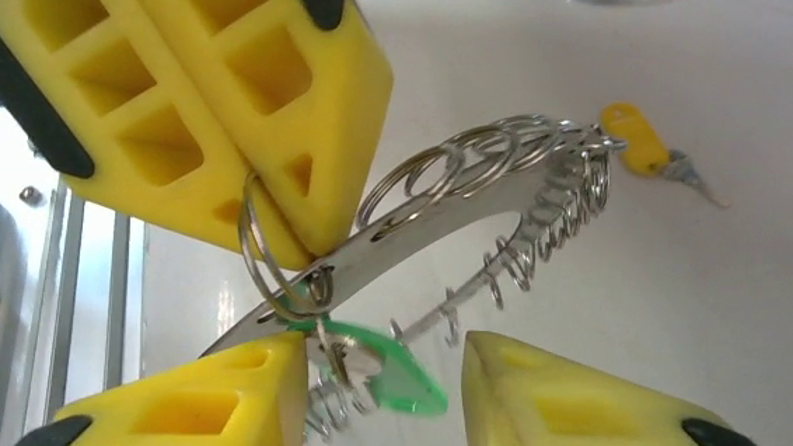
- If the yellow key @ [647, 156] were reflected across the gripper in the camera view, which side of the gripper would it end up on, left or right?
- left
- Is a small rightward camera yaw a good way to centre the silver key @ [678, 170]?
- yes
- With pixel columns counted from the left edge, is the centre column minus the silver key @ [678, 170]'s column positive or negative?
- negative
